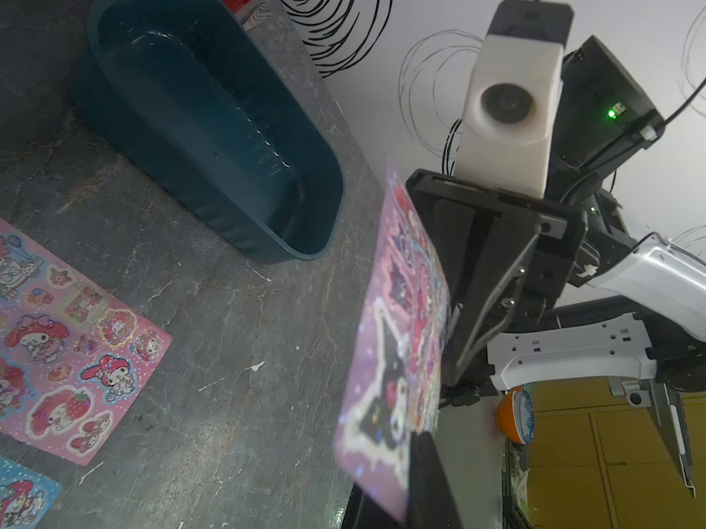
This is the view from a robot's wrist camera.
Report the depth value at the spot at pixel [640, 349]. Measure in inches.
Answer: 14 inches.
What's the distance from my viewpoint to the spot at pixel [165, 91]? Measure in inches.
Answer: 14 inches.
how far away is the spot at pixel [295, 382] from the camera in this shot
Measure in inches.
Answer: 16 inches.
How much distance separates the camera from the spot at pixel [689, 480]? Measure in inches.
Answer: 22 inches.
